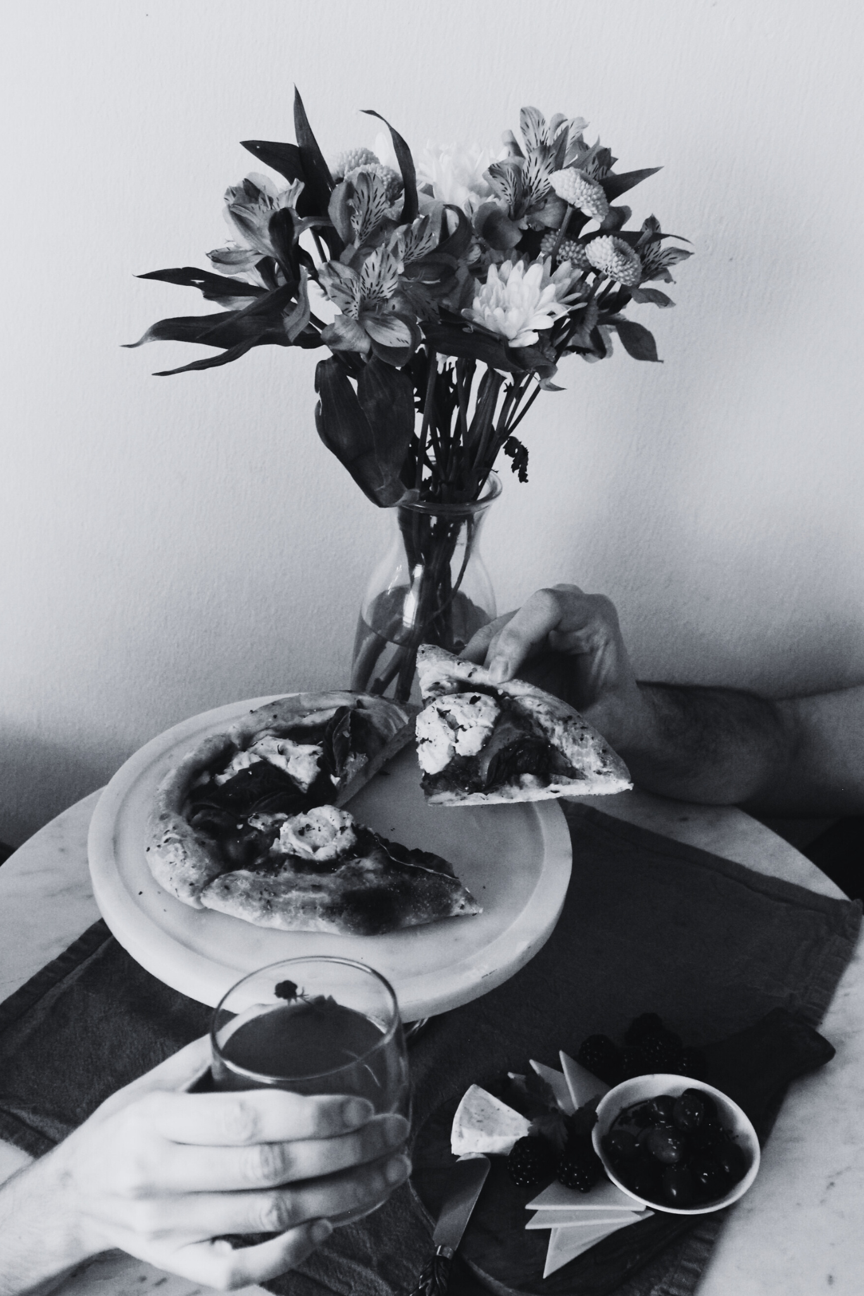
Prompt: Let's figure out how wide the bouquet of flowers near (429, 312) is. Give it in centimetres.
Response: 35.9 cm.

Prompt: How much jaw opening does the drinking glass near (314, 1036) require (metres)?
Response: 0.090 m.

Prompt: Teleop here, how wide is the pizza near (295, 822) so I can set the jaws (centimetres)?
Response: 20.6 cm.

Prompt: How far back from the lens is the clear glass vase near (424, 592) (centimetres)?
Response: 114.0 cm.

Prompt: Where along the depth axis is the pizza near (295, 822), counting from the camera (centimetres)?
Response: 101.9 cm.

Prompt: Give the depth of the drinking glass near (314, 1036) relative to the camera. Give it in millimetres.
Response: 752 mm.

